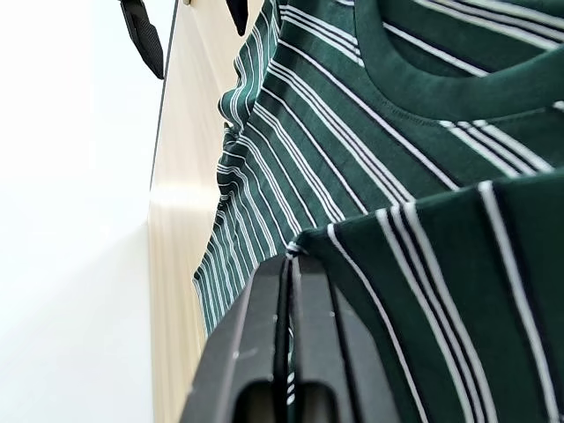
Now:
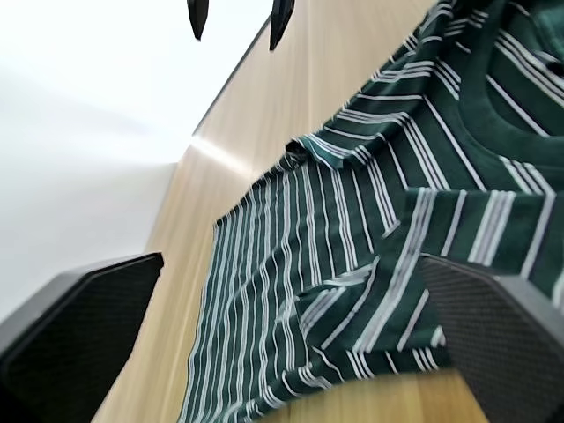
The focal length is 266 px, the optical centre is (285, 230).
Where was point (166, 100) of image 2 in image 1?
[106, 166]
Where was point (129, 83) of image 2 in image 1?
[64, 165]
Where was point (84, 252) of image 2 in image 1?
[85, 351]
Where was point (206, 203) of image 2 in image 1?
[181, 255]
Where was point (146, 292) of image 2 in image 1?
on the gripper
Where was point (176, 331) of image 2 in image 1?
hidden
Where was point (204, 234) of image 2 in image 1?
[190, 291]
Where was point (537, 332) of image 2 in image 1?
on the gripper
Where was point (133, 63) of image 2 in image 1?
[59, 146]
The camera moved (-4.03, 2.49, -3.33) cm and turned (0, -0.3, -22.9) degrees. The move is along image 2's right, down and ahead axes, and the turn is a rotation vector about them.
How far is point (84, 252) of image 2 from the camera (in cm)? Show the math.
Same point in image 1: (85, 351)
Lens distortion: small
Without the rotation = (85, 351) rotated by (0, 0.3, 22.9) degrees = (56, 264)
Disparity in x = 56 - 84 = -28 px
Pixels from centre = 56 - 285 = -229 px
Depth = (focal length · move right - pixels from centre · move ahead) / disparity = (266 · (-4.03) - (-229) · (-3.33)) / (-28) = (-1071.98 - 762.57) / (-28) = -1834.55 / (-28) = 65.5 cm
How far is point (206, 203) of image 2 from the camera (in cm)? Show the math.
Same point in image 1: (181, 255)
Lens distortion: small
Without the rotation = (181, 255) rotated by (0, 0.3, 22.9) degrees = (181, 213)
Disparity in x = 181 - 206 = -25 px
Pixels from centre = 181 - 285 = -104 px
Depth = (focal length · move right - pixels from centre · move ahead) / disparity = (266 · (-4.03) - (-104) · (-3.33)) / (-25) = (-1071.98 - 346.32) / (-25) = -1418.3 / (-25) = 56.7 cm
